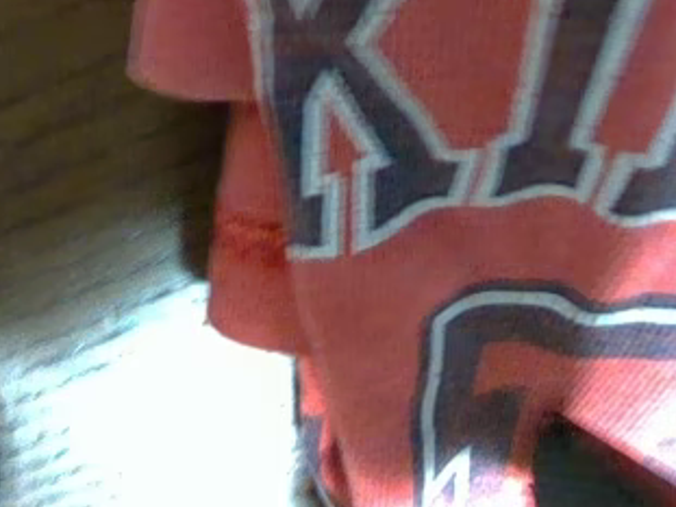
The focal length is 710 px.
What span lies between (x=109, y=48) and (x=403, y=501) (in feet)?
0.237

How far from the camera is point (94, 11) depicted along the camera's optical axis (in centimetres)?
7.4

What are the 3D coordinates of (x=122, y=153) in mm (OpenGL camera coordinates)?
(-26, 12, -83)

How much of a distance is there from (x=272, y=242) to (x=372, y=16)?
0.093 feet

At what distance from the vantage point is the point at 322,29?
0.232 ft

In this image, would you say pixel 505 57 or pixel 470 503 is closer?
pixel 505 57

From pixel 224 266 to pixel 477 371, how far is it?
0.036 m

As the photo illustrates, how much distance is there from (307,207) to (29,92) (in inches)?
1.34

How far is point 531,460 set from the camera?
0.329 ft

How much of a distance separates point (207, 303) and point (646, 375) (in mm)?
61

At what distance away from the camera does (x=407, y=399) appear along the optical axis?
95 millimetres

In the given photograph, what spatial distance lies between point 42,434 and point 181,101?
0.050 meters

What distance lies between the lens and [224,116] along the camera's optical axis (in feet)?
0.277

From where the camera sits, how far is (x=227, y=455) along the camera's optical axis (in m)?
0.108

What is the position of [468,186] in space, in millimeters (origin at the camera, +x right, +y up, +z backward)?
(15, 8, -83)

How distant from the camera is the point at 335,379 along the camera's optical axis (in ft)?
0.299

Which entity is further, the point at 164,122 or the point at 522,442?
the point at 522,442

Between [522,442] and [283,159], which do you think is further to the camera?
[522,442]

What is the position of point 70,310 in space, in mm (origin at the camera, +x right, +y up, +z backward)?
(-35, -7, -89)

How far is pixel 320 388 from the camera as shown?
0.094m

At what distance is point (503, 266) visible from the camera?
0.089m
